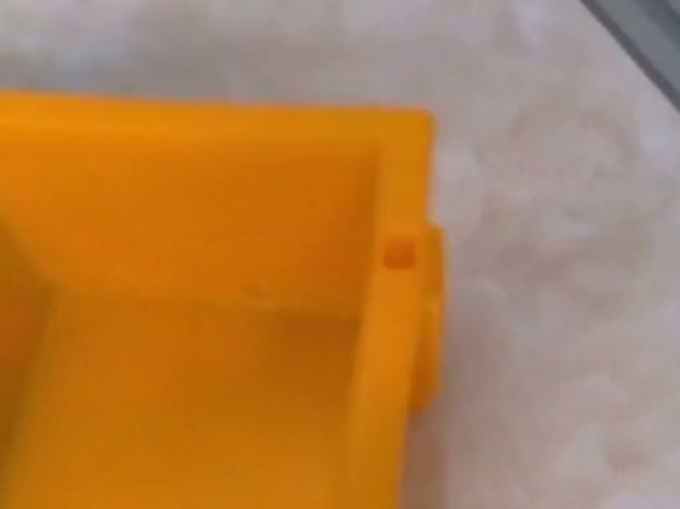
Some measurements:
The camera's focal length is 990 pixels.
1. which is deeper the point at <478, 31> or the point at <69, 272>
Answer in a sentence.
Comparing the point at <69, 272> and the point at <478, 31>, the more distant object is the point at <478, 31>.
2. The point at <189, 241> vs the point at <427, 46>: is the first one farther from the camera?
no
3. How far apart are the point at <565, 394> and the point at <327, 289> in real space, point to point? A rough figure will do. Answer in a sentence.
Going straight from the point at <565, 394> to the point at <327, 289> covers 7 cm.
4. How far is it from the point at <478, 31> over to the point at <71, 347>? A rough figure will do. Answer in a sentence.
The straight-line distance between the point at <478, 31> and the point at <71, 347> is 16 cm.
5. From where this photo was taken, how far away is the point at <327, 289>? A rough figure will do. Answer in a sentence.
The camera is separated from the point at <327, 289> by 26 cm.
